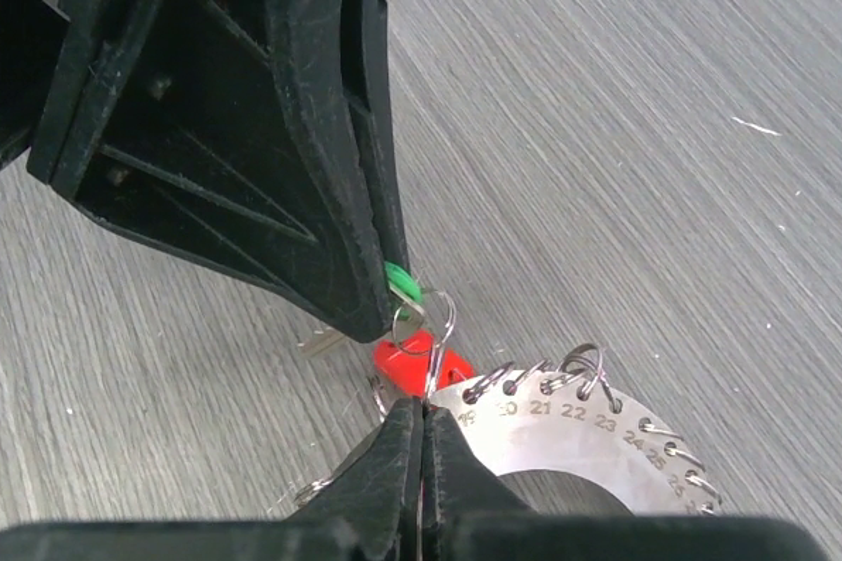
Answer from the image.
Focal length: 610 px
To correct an aim that landed on the silvery numbered disc when the red plastic tag near (403, 366) was the target, which way in the image should it move, right or left?
left
To slide the red plastic tag near (403, 366) horizontally in the image until it touches the silvery numbered disc, which way does the red plastic tag near (403, 366) move, right or left?
right
